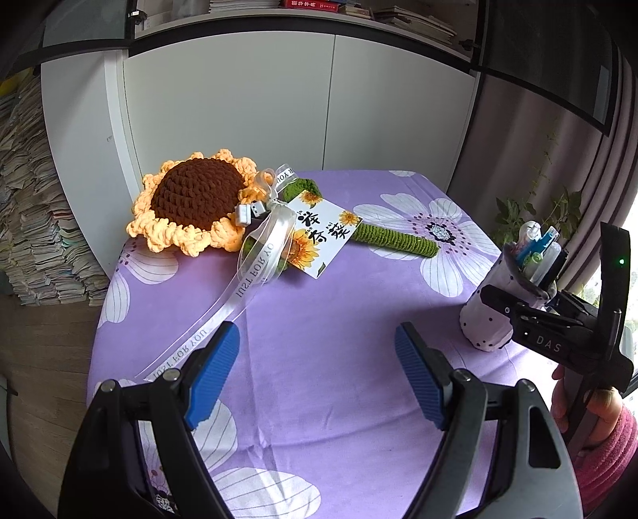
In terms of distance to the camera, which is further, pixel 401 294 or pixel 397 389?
pixel 401 294

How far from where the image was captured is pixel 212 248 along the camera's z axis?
0.948ft

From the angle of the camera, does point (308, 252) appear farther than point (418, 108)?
No

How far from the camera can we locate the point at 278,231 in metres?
0.24

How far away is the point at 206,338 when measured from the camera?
0.20 meters

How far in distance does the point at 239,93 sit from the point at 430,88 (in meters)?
0.55

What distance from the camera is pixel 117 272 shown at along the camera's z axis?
9.40 inches

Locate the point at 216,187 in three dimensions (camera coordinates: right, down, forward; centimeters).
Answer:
(-12.6, -8.9, 27.0)

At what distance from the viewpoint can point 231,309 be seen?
9.00 inches

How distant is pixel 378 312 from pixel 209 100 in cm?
57.9

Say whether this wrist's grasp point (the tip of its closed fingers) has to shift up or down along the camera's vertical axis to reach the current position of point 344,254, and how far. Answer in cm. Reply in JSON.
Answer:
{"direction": "up", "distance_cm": 4.2}

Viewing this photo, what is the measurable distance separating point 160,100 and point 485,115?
102.7cm

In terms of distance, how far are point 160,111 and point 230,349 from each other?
615 mm

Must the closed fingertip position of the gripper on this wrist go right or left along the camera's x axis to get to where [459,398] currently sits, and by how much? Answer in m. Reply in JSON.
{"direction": "right", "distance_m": 0.046}

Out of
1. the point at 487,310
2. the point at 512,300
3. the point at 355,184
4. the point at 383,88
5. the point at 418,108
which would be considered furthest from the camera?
the point at 418,108

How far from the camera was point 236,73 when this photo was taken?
42.0cm

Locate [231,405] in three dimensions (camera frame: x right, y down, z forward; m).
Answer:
(-0.071, 0.116, 0.162)

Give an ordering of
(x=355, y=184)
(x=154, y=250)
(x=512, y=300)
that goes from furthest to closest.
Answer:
(x=355, y=184), (x=154, y=250), (x=512, y=300)

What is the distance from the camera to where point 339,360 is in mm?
202

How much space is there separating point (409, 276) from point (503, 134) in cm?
76.5

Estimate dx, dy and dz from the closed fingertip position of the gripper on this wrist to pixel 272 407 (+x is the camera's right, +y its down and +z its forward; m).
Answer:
(-0.037, 0.081, 0.036)

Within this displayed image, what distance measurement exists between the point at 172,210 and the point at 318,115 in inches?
18.87

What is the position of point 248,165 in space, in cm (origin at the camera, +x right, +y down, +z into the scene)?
(-10.9, -14.4, 33.9)

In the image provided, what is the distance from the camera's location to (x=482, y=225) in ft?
2.59

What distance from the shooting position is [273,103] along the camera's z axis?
507 mm

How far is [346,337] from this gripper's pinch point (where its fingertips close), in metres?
0.10

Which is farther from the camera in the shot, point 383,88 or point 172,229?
point 383,88
